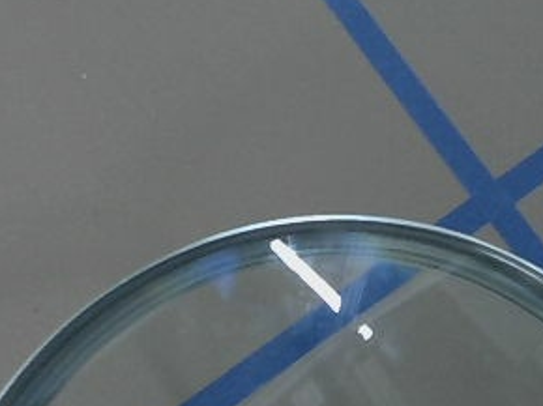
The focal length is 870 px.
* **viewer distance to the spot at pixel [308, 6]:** 294 millimeters
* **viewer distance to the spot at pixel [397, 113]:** 288 millimeters
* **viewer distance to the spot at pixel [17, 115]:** 288 millimeters
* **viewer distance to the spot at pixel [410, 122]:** 287 millimeters
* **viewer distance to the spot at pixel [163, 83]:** 289 millimeters
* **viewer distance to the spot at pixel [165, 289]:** 220 millimeters
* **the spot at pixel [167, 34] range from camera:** 292 millimeters
